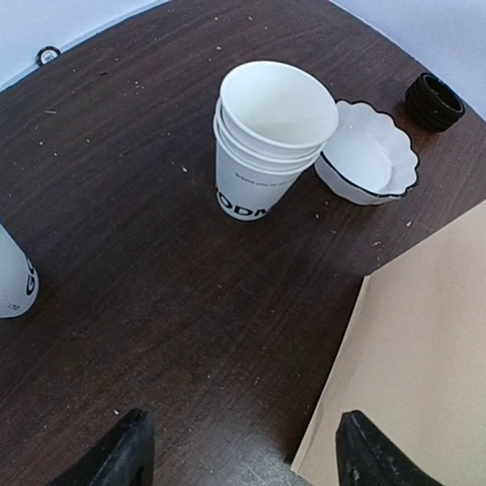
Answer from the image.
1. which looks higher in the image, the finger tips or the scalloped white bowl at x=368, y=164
the scalloped white bowl at x=368, y=164
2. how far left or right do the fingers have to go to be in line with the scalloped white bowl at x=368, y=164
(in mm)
149 millimeters right
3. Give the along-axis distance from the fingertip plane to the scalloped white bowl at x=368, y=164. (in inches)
13.4 inches
